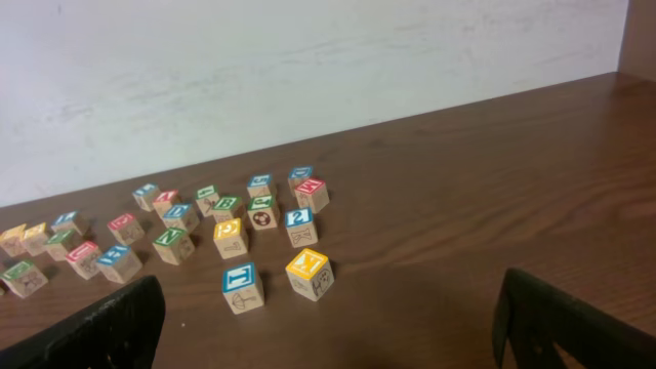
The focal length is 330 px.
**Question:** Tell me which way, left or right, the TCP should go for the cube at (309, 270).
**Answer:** Left

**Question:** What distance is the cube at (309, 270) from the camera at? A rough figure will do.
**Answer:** 0.29 m

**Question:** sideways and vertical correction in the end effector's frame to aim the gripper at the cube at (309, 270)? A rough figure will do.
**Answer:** Left 0.01 m, then down 0.12 m

